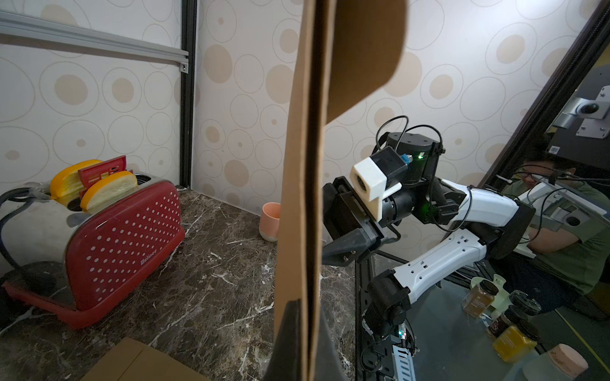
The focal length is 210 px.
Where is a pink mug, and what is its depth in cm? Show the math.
Position in the image: (270, 216)
Endpoints: (267, 240), (271, 202)
Apparent size = sqrt((271 - 267)^2 + (240 - 202)^2) = 38 px
Physical size ≈ 11.6 cm
Distance = focal length * physical size / apparent size = 210 * 11.6 / 38 = 64.1 cm
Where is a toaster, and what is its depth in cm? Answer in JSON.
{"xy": [98, 251], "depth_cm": 35.6}
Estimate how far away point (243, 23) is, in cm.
64.4
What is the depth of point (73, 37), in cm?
41.3
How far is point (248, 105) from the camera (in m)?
0.73
